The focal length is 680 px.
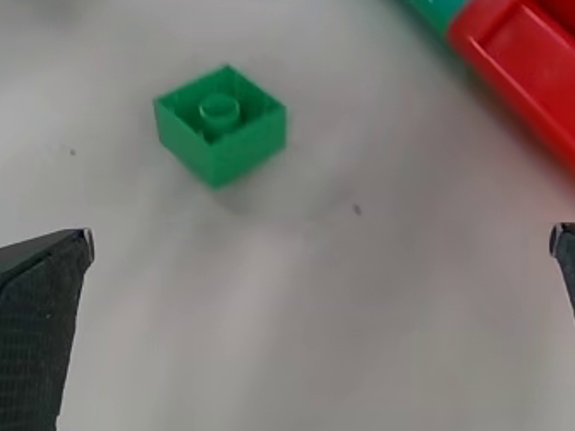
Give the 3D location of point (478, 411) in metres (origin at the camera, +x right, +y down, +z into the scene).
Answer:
(0.050, 0.052, 0.179)

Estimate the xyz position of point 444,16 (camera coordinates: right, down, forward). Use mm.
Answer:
(58, -73, 245)

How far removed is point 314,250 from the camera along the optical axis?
217 millimetres

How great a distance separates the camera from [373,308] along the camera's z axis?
202mm

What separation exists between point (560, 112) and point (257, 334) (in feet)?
0.384

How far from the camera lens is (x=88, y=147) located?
25.1 cm

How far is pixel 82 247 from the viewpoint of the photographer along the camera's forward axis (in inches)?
3.84

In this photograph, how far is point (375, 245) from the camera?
0.715ft

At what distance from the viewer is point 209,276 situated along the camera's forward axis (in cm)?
21.1

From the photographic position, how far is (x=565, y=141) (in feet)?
0.685

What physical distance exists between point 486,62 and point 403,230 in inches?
2.58

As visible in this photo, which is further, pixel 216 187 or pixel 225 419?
pixel 216 187

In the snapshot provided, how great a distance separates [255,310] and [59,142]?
0.107m

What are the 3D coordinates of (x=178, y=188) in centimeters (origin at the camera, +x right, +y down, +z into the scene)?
(-3.8, -0.9, 23.7)

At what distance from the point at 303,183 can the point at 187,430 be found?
3.75 inches

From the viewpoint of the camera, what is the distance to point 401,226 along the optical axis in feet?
0.734

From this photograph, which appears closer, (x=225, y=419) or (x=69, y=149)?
(x=225, y=419)

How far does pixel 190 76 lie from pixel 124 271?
0.100 m

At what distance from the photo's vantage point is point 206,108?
22.3cm
